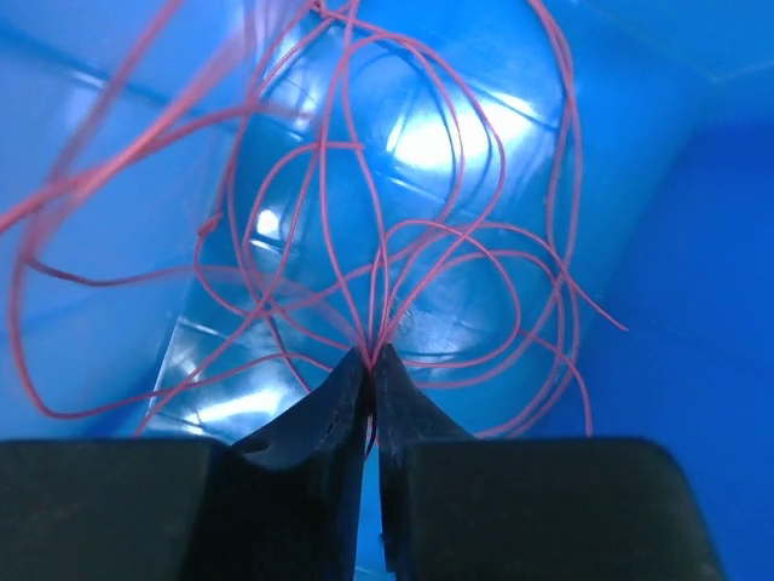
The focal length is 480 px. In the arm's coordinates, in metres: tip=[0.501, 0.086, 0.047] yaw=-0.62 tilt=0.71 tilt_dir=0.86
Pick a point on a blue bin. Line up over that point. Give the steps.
Blue bin: pixel (675, 241)
Spot straight below the gripper: (371, 345)
Error right in the picture ≈ 0.088 m
Error up in the picture ≈ 0.035 m
Picture right, in the arm's axes = (cos(yaw), sin(yaw)) = (cos(-0.62), sin(-0.62)) = (0.814, -0.581)
Picture up, in the arm's axes = (-sin(yaw), cos(yaw)) = (0.581, 0.814)
Move = error right · picture right + error up · picture up = 0.088 · (0.814, -0.581) + 0.035 · (0.581, 0.814) = (0.092, -0.023) m
Target = tip + move = (0.501, 0.086) + (0.092, -0.023) = (0.593, 0.063) m
Length of the move = √(0.092² + (-0.023)²) = 0.095 m
Lined up already (within 0.02 m)? 0.095 ≥ 0.02, so no
